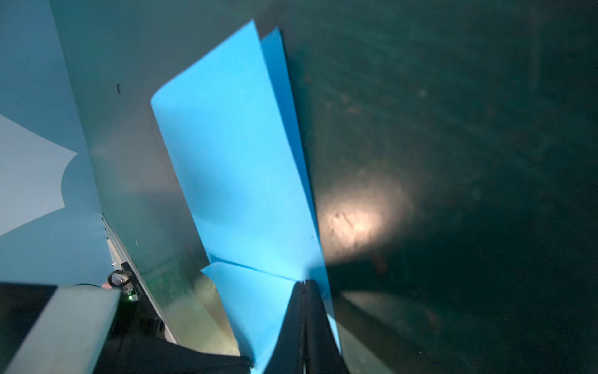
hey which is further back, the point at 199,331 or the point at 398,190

point at 199,331

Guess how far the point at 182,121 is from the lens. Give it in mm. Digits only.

119

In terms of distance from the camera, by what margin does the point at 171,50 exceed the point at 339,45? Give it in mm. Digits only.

57

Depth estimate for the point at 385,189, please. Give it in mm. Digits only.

65

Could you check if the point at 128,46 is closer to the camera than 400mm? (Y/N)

Y

